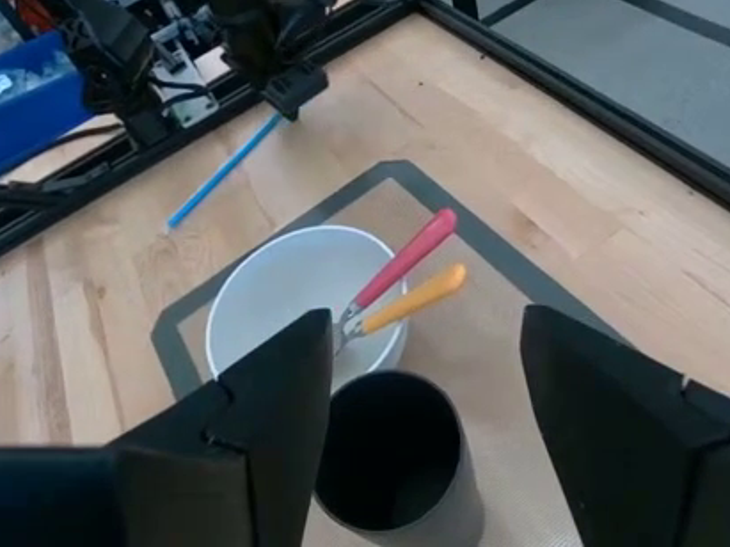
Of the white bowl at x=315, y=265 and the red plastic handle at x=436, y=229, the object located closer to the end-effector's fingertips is the red plastic handle.
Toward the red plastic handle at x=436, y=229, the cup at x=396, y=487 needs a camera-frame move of 2.6 centimeters to the right, 15.8 centimeters up and 2.0 centimeters forward.
